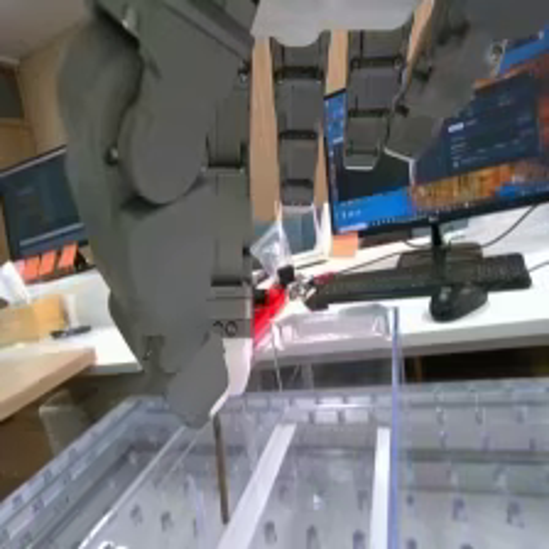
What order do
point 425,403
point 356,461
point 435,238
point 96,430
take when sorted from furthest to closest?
point 435,238, point 96,430, point 425,403, point 356,461

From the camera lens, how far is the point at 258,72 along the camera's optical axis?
2.72 meters

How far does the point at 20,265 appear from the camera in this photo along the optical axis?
5.058 ft

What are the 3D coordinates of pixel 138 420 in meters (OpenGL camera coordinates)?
(-0.140, -0.111, -0.334)

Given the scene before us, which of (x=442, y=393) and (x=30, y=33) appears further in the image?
(x=30, y=33)

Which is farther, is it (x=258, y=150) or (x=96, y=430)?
(x=258, y=150)

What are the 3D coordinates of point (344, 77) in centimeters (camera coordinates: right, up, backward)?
(49.1, 109.7, -248.4)

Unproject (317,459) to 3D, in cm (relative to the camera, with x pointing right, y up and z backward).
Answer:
(2.7, -9.6, -22.8)

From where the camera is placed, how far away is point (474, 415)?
226 mm

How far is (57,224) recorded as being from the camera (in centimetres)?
144.9

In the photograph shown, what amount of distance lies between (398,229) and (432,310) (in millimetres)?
362

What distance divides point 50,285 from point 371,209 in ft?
3.87

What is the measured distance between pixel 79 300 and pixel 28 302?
191mm

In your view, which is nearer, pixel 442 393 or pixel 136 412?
pixel 442 393

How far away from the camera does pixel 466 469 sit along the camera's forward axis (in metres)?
0.19

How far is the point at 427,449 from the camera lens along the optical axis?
21.0cm

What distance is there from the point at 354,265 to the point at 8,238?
159.4cm

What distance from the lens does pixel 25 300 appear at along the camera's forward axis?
1211mm

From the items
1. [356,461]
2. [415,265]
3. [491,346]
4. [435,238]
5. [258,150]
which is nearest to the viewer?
[356,461]

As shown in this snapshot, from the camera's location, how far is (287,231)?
8.060ft

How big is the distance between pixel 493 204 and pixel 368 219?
0.29 metres

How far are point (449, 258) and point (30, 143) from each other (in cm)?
491.6

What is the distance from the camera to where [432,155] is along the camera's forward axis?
33.03 inches
